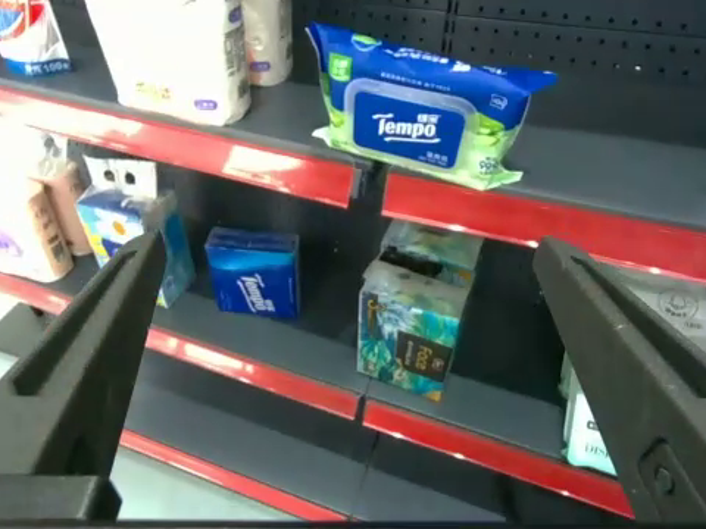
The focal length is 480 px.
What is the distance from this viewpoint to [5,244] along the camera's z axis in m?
0.927

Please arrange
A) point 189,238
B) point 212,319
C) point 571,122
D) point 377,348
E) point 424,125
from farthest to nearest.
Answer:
point 189,238 > point 212,319 > point 377,348 > point 571,122 > point 424,125

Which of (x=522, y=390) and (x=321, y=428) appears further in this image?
(x=321, y=428)

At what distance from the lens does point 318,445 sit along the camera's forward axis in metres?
1.123

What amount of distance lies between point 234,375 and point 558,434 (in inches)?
20.06

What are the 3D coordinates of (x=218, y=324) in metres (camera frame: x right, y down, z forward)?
(-0.244, 0.108, 0.853)

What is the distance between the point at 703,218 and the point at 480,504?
2.671ft

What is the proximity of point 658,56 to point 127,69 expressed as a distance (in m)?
0.612

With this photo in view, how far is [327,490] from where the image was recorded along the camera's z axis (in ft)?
3.415

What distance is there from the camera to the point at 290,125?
504mm

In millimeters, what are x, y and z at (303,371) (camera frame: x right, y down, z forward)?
(-81, 174, 777)

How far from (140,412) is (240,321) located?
22.83 inches

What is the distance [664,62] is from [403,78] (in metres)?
0.396

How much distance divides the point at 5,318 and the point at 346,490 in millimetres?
1297

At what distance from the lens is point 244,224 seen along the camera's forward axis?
1.033m

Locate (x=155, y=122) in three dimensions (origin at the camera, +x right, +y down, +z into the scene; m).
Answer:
(-0.218, -0.156, 0.514)

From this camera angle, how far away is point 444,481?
1.054 metres

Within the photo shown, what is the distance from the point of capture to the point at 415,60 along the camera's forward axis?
0.391 metres

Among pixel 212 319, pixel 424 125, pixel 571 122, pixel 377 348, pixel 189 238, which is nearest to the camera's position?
pixel 424 125

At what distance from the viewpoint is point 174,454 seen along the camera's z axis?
1.143 metres

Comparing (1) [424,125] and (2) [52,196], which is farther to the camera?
(2) [52,196]

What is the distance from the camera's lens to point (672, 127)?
53.0 cm

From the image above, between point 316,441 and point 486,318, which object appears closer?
point 486,318
